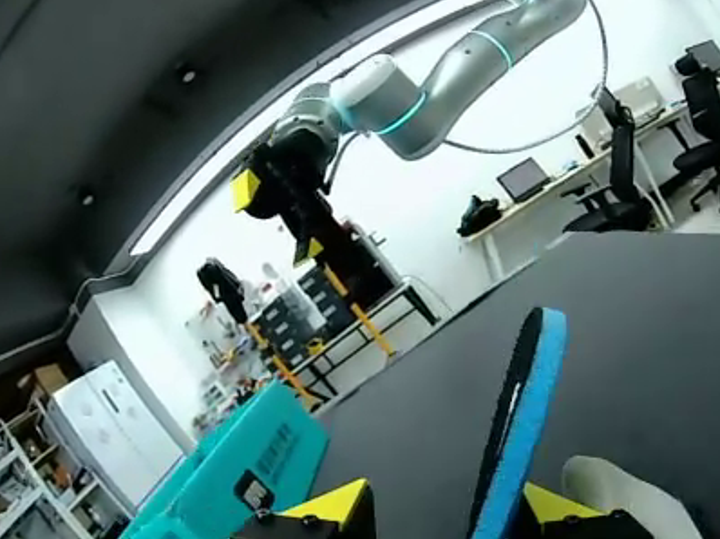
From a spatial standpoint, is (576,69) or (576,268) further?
(576,69)

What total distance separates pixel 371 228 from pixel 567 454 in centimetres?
299.2

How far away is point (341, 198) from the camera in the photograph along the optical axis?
10.588 ft

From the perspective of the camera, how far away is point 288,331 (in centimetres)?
291.4

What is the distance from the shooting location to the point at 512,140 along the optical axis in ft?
9.658

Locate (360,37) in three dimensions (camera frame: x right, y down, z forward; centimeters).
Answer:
(-10.2, -194.8, 278.0)

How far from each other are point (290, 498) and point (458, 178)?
9.613 feet

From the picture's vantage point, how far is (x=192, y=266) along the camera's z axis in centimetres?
355.3

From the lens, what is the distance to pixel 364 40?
2.766 meters

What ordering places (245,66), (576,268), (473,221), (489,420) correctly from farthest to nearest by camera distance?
(245,66) > (473,221) > (576,268) > (489,420)

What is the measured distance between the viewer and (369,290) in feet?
8.774

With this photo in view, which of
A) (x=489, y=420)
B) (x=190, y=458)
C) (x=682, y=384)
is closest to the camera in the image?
(x=682, y=384)

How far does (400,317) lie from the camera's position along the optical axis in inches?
123.13

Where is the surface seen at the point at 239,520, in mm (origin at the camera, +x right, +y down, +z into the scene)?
(-162, 284, 371)

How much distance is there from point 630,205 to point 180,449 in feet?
12.739

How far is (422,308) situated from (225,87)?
258.1 cm

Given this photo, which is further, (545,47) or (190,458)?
(545,47)

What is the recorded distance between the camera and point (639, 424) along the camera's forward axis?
0.207 metres

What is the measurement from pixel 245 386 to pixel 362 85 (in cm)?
313.8

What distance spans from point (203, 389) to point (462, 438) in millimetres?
3642

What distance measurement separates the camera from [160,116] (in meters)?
2.997

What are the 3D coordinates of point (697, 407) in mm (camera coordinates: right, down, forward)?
(229, 87, 173)

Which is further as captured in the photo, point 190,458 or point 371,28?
point 371,28
